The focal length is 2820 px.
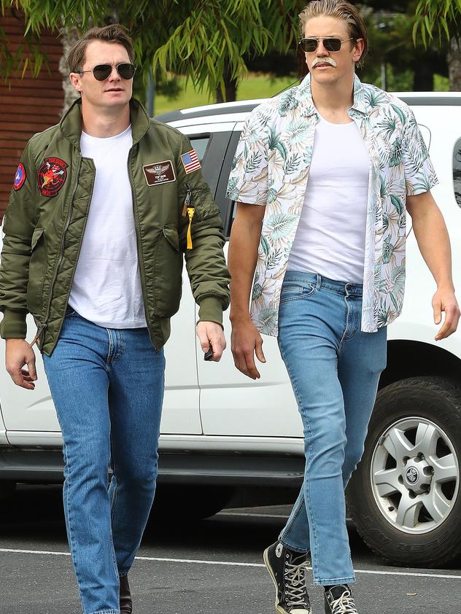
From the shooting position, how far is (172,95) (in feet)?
228

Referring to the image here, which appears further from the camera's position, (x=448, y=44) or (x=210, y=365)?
(x=448, y=44)

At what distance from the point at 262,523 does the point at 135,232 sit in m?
7.28

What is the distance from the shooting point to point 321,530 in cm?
893

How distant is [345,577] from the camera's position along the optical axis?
8879 mm

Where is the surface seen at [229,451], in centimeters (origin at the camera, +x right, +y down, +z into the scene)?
(0, 65, 1268)

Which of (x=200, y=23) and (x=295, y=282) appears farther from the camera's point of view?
(x=200, y=23)

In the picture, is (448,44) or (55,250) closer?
(55,250)

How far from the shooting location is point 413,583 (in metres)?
11.3

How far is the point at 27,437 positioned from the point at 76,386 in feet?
15.9

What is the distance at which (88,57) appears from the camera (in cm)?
908

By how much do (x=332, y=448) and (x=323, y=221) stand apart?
75 centimetres

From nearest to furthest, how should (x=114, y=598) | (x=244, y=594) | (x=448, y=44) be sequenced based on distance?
1. (x=114, y=598)
2. (x=244, y=594)
3. (x=448, y=44)

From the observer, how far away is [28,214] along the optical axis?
905cm

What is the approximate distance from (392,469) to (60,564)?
171 cm

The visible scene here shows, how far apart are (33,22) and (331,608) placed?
11414 mm

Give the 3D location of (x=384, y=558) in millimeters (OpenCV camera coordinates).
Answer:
(664, 1090, 12181)

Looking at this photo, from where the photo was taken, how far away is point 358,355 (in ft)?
30.4

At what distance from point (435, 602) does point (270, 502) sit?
17.4 ft

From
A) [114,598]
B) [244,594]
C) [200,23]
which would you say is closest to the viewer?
[114,598]

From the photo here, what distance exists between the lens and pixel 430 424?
11846 millimetres

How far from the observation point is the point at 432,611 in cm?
1007

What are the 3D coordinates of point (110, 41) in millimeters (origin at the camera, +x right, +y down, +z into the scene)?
(-389, -862, 9117)
